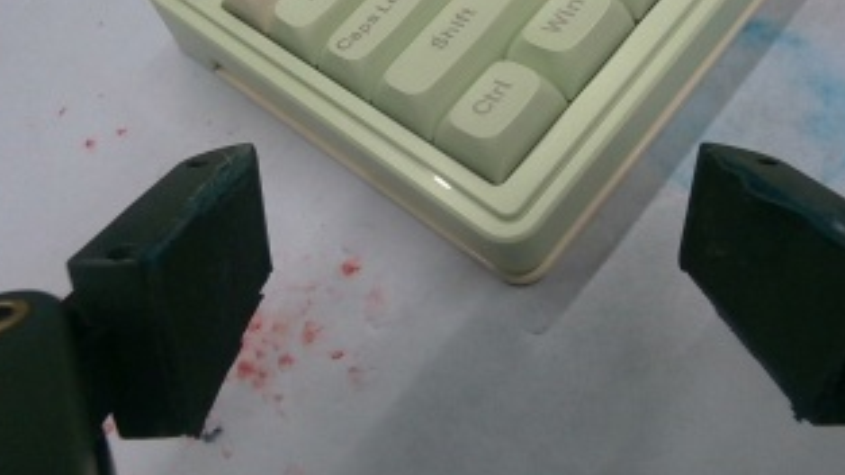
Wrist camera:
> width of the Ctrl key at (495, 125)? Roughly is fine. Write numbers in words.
twenty-two millimetres
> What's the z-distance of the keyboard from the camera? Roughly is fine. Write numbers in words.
one hundred twenty-one millimetres
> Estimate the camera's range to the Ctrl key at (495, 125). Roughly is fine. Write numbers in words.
one hundred eleven millimetres
